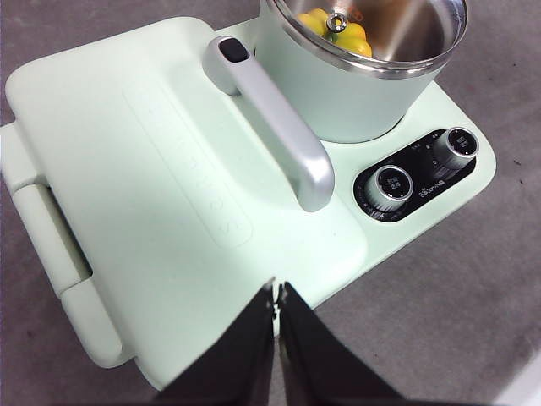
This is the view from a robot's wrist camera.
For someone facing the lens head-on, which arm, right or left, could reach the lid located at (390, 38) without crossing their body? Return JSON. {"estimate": "left"}
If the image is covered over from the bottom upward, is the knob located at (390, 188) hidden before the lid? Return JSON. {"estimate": "yes"}
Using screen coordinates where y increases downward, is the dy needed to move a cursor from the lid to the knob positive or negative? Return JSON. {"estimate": "positive"}
